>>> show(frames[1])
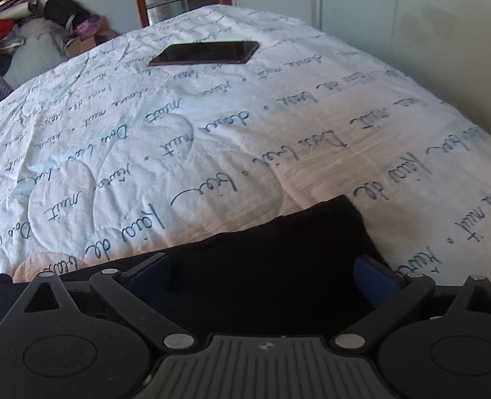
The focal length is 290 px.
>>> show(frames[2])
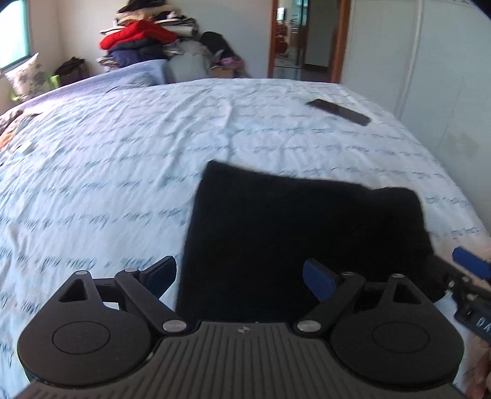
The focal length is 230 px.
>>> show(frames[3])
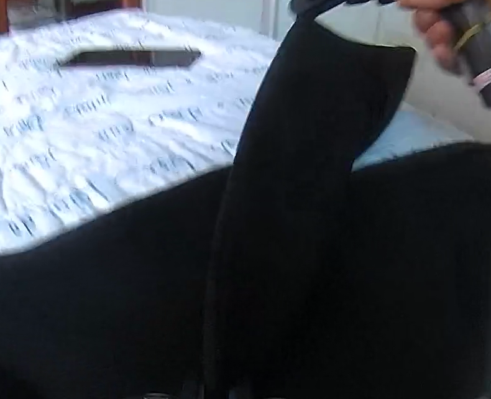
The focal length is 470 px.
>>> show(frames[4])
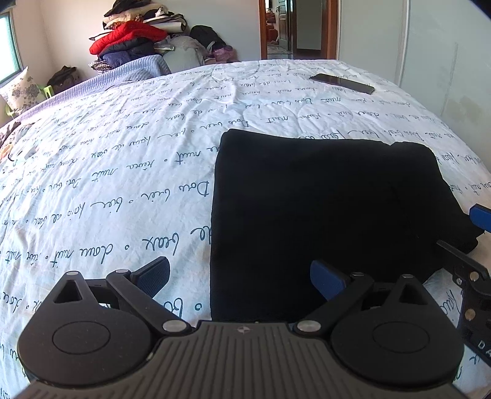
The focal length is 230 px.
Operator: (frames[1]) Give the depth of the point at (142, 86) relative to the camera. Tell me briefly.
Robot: It's about 13.2 inches away.
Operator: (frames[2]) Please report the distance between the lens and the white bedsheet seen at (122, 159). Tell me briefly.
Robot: Maybe 13.0 inches.
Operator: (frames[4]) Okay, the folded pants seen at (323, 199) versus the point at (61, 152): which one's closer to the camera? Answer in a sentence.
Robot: It looks like the folded pants seen at (323, 199) is nearer.
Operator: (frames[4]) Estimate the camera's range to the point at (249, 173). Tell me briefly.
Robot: Estimated at 9.3 inches.
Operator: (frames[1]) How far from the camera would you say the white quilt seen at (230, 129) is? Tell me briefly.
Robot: I'd estimate 9.9 inches.
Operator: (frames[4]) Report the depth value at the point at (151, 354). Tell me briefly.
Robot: Its depth is about 1.9 inches.
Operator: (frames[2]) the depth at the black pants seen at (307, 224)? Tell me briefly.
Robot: I'd say 9.2 inches.
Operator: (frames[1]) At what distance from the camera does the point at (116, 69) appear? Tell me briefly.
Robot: That's 15.3 inches.
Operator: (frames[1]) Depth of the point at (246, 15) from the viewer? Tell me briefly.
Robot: It's 18.8 inches away.
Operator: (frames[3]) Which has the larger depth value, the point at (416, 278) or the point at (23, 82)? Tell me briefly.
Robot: Looks like the point at (23, 82).
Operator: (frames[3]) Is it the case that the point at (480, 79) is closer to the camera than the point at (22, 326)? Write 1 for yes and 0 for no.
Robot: 0
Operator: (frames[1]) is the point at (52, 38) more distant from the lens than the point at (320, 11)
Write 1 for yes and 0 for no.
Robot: 1
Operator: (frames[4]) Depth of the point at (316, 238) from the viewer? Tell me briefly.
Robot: It's roughly 7.0 inches from the lens.
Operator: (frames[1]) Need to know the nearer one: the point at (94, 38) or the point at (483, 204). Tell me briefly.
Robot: It's the point at (483, 204).
